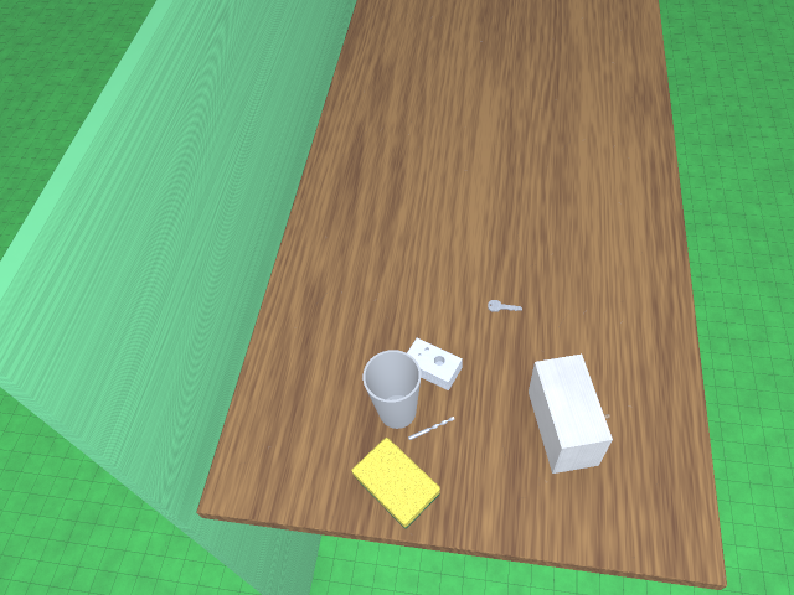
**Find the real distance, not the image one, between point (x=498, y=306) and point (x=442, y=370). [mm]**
153

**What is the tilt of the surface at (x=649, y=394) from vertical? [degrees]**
90

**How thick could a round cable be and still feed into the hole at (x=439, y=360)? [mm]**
16

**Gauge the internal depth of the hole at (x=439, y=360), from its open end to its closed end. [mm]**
17

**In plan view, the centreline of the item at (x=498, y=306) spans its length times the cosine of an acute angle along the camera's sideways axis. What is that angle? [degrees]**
11

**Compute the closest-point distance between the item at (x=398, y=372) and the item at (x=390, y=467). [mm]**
21

